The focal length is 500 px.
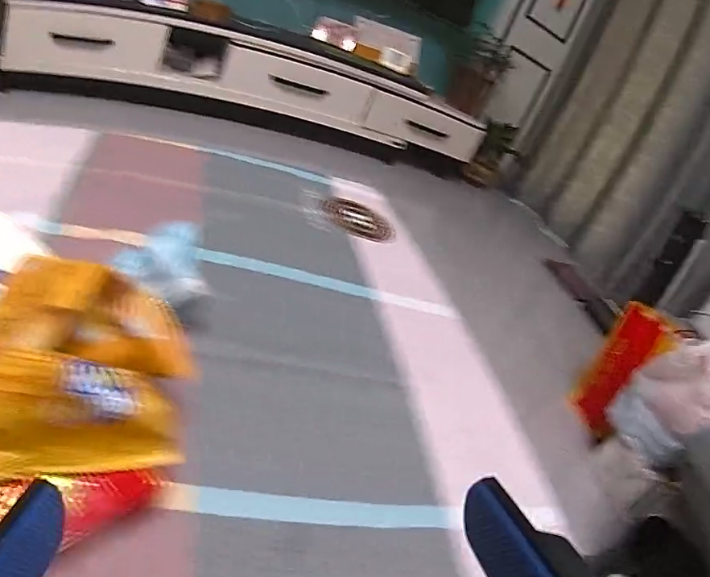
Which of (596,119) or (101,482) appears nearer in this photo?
(101,482)

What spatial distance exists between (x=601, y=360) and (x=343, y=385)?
1170 millimetres

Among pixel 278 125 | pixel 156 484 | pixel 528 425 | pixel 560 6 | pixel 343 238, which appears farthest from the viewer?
pixel 560 6

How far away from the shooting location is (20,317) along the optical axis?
0.174 metres

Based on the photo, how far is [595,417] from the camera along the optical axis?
1.231 meters

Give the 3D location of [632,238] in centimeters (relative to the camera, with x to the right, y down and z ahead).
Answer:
(136.7, -27.5, 213.8)

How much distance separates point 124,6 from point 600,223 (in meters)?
2.326

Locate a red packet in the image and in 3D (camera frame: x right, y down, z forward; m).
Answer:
[88,508], at (-0.104, 0.087, 0.162)

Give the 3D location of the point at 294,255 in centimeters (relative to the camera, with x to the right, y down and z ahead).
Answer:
(-5.2, -2.8, 42.3)

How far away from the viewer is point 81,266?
0.195 meters

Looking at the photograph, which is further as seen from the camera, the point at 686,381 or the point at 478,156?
the point at 478,156

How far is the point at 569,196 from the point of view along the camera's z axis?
2.513 metres

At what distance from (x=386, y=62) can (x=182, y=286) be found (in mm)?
2084

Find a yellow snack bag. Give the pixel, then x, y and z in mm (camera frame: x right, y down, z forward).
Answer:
(55,390), at (-108, 36, 153)

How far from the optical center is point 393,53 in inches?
81.41

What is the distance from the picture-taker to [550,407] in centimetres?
124.1

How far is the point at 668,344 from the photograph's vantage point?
1082 mm

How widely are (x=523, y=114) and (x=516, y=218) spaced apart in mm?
646

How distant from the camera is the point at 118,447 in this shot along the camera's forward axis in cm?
18.0

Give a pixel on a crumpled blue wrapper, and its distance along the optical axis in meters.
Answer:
(163, 262), 0.273 meters
